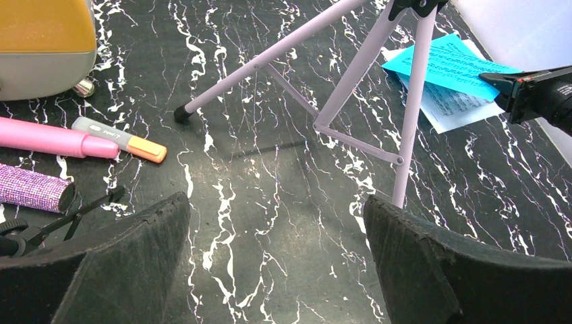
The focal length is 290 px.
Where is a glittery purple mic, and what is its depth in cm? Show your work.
Location: (36, 190)
Opposite edges: (32, 207), (38, 173)
Apparent size = √((38 − 32)² + (207 − 173)²) = 35 px
Actual size ≈ 3.7 cm
Depth = focal length × actual size ÷ apparent size = 290 × 3.7 ÷ 35 = 30.7 cm
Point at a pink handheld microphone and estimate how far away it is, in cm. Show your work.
Location: (24, 135)
Opposite edges: (56, 154), (60, 128)
Apparent size = √((60 − 56)² + (154 − 128)²) = 26 px
Actual size ≈ 3.1 cm
Depth = focal length × actual size ÷ apparent size = 290 × 3.1 ÷ 26 = 34.6 cm
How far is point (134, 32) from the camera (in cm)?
46.9
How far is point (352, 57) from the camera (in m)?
0.581
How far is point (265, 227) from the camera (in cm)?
38.1
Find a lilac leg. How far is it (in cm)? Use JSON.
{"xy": [423, 35], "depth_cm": 24.4}
